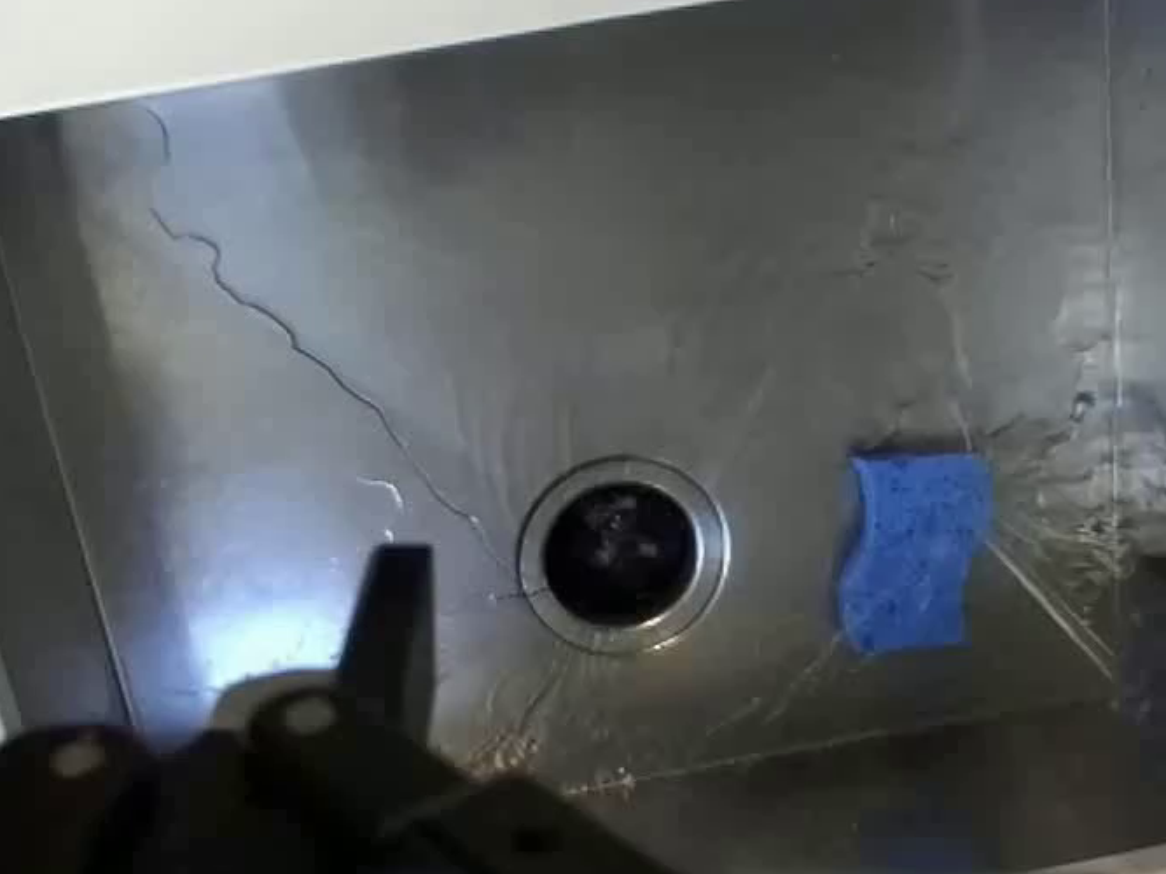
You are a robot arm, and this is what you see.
On a slide of this picture viewed from its reverse side, which way from the round drain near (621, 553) is the blue sponge, right or left?
=> left
Viewed from the camera, which direction does the blue sponge move if it trades places with the round drain: right or left?
=> left
